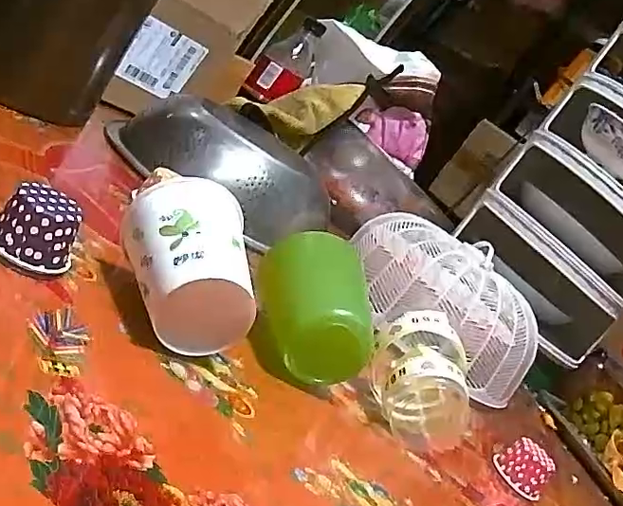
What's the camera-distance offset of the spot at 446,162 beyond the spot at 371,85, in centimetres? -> 76.7 centimetres
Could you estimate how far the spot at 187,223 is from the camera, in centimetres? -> 35.4 centimetres
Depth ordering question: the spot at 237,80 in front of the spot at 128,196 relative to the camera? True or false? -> false
